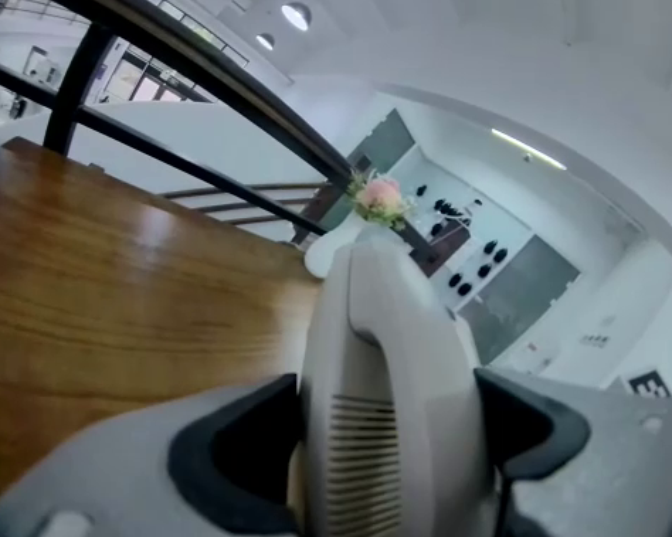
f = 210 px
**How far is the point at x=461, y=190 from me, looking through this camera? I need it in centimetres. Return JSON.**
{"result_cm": 365.1}

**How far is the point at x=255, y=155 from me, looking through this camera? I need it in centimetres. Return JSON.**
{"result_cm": 192.6}

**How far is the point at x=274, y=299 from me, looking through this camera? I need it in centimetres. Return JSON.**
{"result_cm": 51.5}

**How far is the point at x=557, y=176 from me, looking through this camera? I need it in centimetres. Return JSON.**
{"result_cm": 216.9}

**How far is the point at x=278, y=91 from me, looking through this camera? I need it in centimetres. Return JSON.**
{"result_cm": 423.9}

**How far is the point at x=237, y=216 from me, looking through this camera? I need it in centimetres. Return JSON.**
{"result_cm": 197.9}

